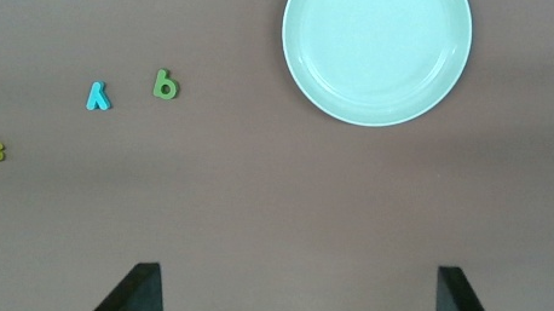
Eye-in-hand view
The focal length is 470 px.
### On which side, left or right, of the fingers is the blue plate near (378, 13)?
Right.

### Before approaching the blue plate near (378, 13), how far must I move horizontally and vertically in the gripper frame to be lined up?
Right: 6.1 cm; up: 11.8 cm.

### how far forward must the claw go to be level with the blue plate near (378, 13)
35.6 cm.

